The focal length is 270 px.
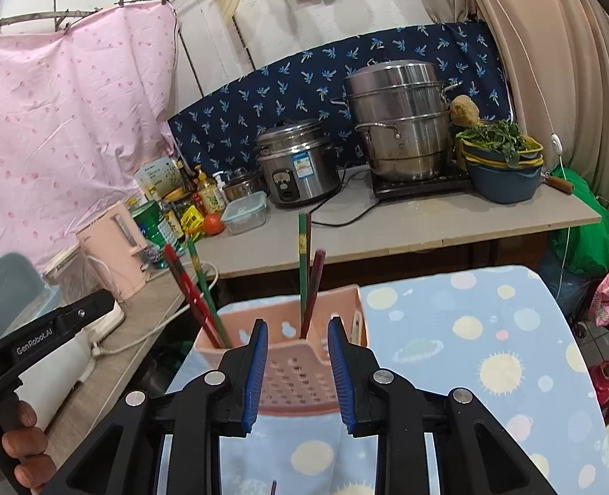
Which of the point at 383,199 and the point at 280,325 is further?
the point at 383,199

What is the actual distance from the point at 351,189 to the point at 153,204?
25.53 inches

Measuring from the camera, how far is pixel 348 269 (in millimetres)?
627

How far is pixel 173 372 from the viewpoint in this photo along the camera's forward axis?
60.5 centimetres

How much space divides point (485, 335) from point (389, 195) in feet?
1.51

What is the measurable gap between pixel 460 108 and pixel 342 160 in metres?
0.55

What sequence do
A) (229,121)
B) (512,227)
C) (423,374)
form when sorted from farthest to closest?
(229,121)
(512,227)
(423,374)

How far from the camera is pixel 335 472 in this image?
215 mm

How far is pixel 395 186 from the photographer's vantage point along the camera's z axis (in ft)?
2.20

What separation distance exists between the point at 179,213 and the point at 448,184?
36.41 inches

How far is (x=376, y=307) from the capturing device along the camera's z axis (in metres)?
0.43

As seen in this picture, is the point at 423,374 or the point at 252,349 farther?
the point at 423,374

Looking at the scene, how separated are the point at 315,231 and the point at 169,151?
2.981 ft

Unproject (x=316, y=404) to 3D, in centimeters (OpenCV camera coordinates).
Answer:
(1.6, 19.2, 28.6)

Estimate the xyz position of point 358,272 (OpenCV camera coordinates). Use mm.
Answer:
(131, 60, 636)

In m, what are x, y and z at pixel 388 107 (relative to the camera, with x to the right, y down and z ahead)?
(0.207, -0.343, 0.564)

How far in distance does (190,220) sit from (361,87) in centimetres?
74.7

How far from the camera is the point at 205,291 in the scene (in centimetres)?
29.9

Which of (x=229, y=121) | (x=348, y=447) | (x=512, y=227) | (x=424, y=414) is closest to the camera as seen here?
(x=424, y=414)

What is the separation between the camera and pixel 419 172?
63.6 centimetres

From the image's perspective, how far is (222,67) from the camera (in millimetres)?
969

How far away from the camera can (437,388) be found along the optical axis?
26.4 centimetres
